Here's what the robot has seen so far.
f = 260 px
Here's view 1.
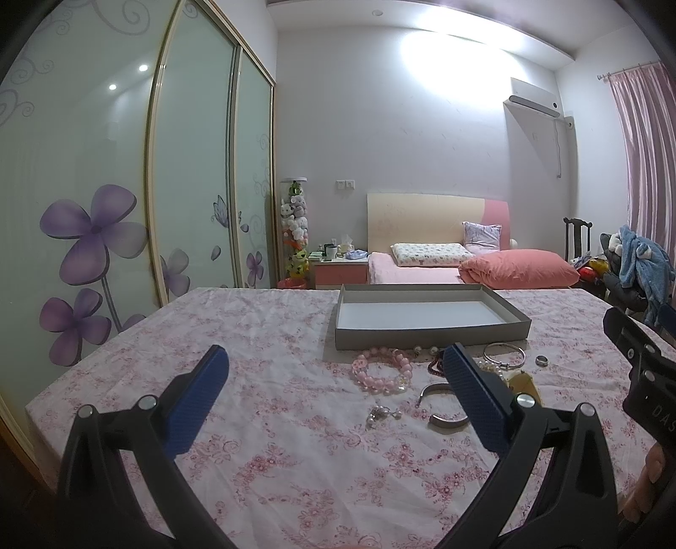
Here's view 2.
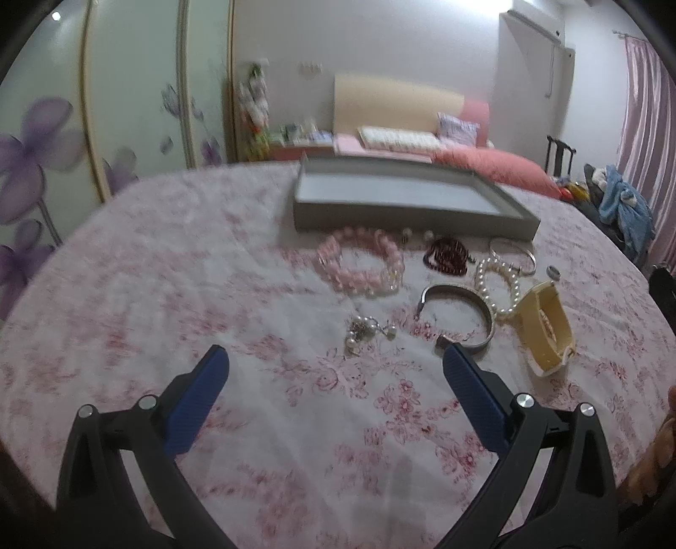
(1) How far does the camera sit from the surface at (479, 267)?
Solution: Around 0.8 ft.
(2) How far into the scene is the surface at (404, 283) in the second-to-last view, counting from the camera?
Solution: Around 5.3 ft.
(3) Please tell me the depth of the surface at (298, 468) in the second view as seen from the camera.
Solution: Around 0.3 ft.
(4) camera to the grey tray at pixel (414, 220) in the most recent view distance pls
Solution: Around 0.9 ft.
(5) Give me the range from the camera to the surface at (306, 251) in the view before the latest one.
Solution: Around 7.6 ft.
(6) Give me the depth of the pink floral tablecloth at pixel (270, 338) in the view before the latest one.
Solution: Around 1.3 ft.
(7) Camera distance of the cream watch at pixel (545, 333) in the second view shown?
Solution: Around 0.5 ft.
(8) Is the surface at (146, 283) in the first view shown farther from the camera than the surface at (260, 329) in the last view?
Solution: Yes.
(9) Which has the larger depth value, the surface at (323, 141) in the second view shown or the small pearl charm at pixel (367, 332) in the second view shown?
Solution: The surface at (323, 141) in the second view shown.
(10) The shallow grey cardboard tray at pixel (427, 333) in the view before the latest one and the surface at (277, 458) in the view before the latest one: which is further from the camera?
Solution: The shallow grey cardboard tray at pixel (427, 333) in the view before the latest one.
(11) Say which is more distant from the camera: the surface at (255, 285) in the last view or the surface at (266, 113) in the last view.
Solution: The surface at (266, 113) in the last view.
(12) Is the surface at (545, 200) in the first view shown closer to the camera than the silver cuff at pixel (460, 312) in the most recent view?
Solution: No.
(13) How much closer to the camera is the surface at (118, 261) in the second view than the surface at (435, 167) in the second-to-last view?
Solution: 6.5 ft.
